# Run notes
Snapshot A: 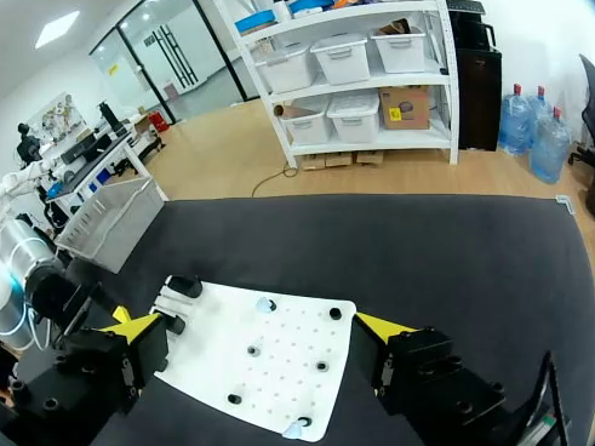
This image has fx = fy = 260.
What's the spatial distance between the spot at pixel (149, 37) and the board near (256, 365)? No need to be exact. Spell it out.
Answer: one hundred eighty inches
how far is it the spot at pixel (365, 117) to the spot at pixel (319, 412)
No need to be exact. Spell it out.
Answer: fifty-nine inches
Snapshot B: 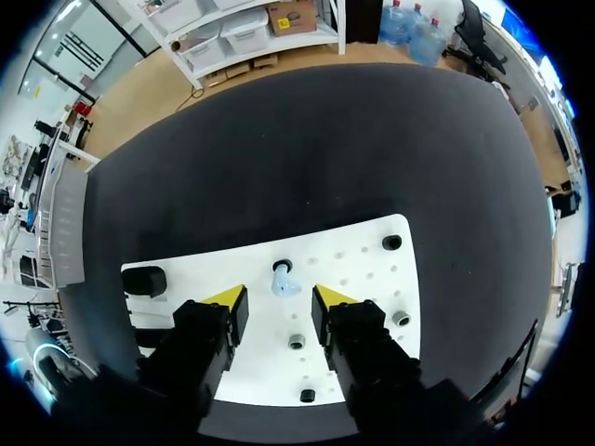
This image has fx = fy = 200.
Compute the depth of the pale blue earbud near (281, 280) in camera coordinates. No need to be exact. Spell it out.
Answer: four inches
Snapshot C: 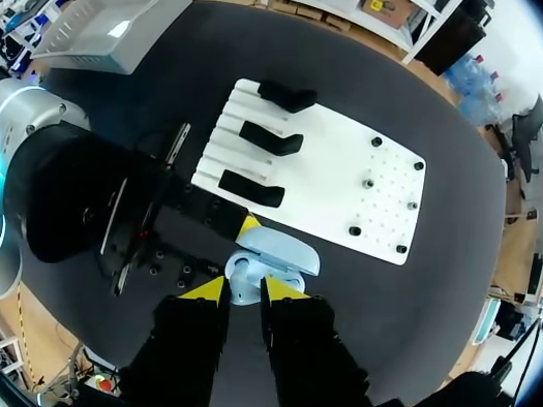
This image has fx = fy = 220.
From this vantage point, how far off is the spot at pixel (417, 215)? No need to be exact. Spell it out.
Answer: ten inches
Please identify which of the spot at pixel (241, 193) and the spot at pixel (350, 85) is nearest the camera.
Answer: the spot at pixel (241, 193)
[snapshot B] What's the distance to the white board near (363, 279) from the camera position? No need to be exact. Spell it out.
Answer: five inches
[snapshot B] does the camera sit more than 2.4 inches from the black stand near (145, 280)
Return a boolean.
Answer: true
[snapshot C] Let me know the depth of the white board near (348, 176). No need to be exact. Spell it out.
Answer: ten inches
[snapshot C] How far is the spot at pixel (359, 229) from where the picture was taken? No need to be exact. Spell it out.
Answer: nine inches
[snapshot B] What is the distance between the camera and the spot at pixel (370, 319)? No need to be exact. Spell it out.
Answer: three inches
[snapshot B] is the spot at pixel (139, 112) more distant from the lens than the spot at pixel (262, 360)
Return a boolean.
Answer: true
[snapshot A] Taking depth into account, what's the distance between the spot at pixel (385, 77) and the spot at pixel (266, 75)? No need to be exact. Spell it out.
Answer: twenty-seven inches
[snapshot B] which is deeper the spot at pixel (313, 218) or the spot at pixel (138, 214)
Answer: the spot at pixel (138, 214)
